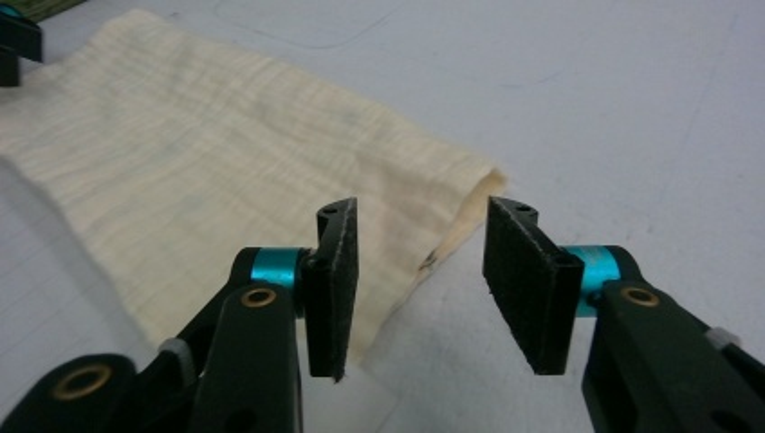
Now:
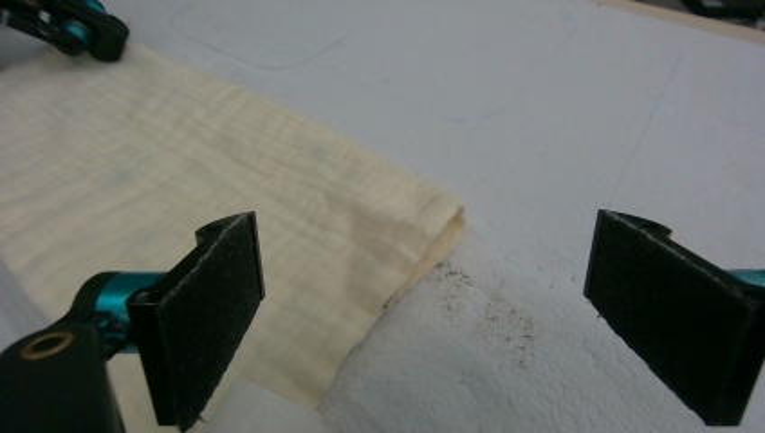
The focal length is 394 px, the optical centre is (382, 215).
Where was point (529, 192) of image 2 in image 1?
[564, 149]
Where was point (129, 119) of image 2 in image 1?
[170, 94]
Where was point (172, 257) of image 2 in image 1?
[217, 222]
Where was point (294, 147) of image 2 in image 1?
[327, 113]
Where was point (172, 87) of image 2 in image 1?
[207, 61]
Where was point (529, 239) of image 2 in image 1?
[564, 195]
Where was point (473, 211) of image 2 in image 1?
[506, 170]
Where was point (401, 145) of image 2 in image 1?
[432, 107]
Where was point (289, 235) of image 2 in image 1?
[326, 197]
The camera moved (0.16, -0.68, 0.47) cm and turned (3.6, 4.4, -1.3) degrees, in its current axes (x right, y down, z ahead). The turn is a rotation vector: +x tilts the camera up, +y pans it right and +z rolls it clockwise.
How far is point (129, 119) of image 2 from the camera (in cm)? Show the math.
Same point in image 1: (170, 94)
Lens distortion: small
Without the rotation = (170, 94) rotated by (-3.6, -4.4, 1.3) degrees = (136, 111)
Parallax in y = 111 − 119 = -8 px, too small to triangulate
Estimated depth ≈ 23.4 cm
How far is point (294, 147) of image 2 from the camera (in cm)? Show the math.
Same point in image 1: (327, 113)
Lens distortion: small
Without the rotation = (327, 113) rotated by (-3.6, -4.4, 1.3) degrees = (299, 136)
Parallax in y = 136 − 147 = -11 px
Pixels from centre = 136 − 215 = -79 px
Depth = (focal length × move down − pixels from centre × move ahead) / parallax = (394 × (-0.68) − (-79) × 0.47) / (-11) = (-267.92 − (-37.13)) / (-11) = -230.79 / (-11) = 21.0 cm
